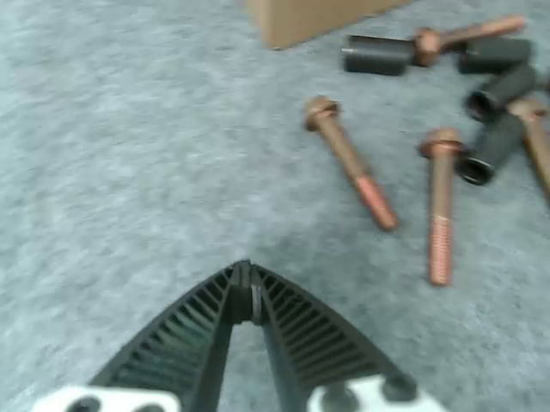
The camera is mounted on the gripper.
Next: the spot at (430, 173) or the spot at (89, 339), which is closer to the camera? Answer: The spot at (89, 339) is closer to the camera.
Given the spot at (510, 20) and the spot at (368, 245), return the one closer to the camera. Answer: I'd say the spot at (368, 245).
Of the two, the spot at (208, 142) and the spot at (21, 323), which is closest to the camera? Answer: Looks like the spot at (21, 323).
How far is the spot at (208, 142) from the spot at (510, 20)? Answer: Just about 18.8 cm.
Checking: how far is the spot at (424, 150) from my camera right now? Answer: Close to 19.2 cm.
How far apart, point to point, are the spot at (89, 339) and the spot at (21, 323)? Answer: approx 3.2 cm
